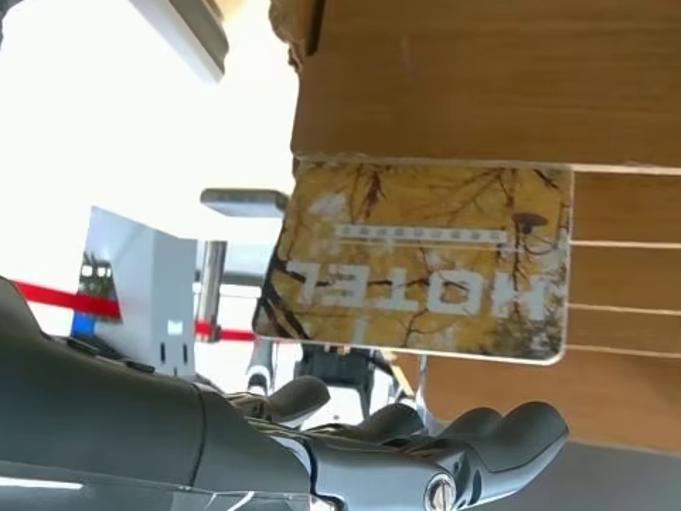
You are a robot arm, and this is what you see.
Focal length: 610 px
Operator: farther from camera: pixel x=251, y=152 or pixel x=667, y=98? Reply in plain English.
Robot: The more distant is pixel x=251, y=152.
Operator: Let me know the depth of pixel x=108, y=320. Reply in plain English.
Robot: Roughly 1.576 m.
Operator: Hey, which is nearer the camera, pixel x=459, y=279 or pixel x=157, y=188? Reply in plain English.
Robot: Closer: pixel x=459, y=279
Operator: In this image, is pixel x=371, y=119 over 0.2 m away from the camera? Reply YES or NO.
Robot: NO.
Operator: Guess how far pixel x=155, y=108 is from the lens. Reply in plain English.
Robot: The camera is 0.340 m from pixel x=155, y=108.
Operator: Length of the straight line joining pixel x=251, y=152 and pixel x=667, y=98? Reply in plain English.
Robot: ~0.314 m
